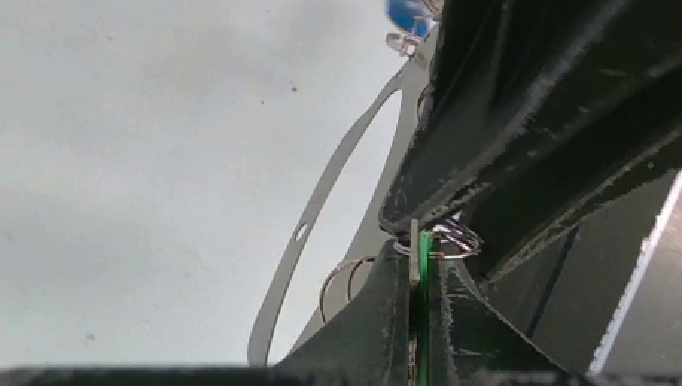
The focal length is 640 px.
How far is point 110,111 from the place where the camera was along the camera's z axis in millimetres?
387

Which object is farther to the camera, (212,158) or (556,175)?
(212,158)

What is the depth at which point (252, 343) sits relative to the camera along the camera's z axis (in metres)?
0.432

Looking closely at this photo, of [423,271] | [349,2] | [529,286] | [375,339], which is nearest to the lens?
[375,339]

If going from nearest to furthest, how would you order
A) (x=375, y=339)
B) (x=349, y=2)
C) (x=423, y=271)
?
(x=375, y=339) < (x=423, y=271) < (x=349, y=2)

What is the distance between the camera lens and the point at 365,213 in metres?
0.420

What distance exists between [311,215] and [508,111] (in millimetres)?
297

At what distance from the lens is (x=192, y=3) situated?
37.8 cm

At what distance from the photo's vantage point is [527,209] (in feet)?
0.436

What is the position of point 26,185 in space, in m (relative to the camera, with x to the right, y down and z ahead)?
(-0.177, -0.005, 0.392)

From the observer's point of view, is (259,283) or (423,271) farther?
(259,283)

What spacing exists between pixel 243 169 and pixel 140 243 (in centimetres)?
7.6

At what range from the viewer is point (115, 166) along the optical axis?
0.395m

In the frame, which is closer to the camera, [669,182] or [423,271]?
[423,271]

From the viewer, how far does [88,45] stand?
1.238 ft

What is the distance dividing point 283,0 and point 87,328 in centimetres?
23.2

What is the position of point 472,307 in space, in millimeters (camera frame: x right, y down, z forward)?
(21, 18, 99)

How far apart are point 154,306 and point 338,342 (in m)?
0.353

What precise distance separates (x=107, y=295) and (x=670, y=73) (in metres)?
0.375

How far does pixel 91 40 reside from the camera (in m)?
0.377

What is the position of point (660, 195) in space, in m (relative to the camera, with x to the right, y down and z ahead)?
(0.231, 0.003, 0.438)

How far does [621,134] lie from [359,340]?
6.5cm

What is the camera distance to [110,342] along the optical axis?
420mm
